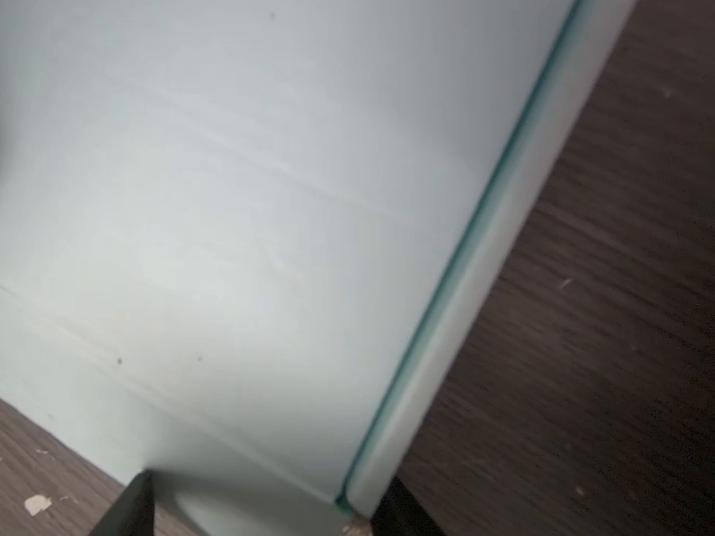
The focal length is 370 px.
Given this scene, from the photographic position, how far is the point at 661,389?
4.53 inches

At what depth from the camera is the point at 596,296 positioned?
4.52 inches

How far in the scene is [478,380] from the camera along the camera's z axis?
0.373 ft

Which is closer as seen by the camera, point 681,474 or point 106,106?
point 106,106

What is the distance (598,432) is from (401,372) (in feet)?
0.239

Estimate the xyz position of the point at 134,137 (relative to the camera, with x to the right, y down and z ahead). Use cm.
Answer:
(-4.2, -2.3, 6.3)

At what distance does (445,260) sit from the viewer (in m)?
0.068

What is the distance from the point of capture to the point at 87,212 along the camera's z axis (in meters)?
0.064

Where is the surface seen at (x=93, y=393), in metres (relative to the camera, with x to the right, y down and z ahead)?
(-0.058, 0.026, 0.071)

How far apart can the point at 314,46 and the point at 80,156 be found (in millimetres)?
49

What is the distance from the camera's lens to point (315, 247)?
0.065 meters

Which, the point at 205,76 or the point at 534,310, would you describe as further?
the point at 534,310

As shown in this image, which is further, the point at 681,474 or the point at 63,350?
the point at 681,474

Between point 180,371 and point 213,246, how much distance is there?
0.025 m

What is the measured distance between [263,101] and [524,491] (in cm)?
11.5

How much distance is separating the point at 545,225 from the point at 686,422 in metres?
0.056

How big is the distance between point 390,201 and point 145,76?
50 mm

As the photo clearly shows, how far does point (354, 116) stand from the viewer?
0.064 metres

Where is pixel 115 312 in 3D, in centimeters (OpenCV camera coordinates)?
(-4.8, 0.9, 6.6)

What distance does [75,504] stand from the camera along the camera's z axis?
0.110 m

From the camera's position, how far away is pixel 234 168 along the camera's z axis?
64 millimetres
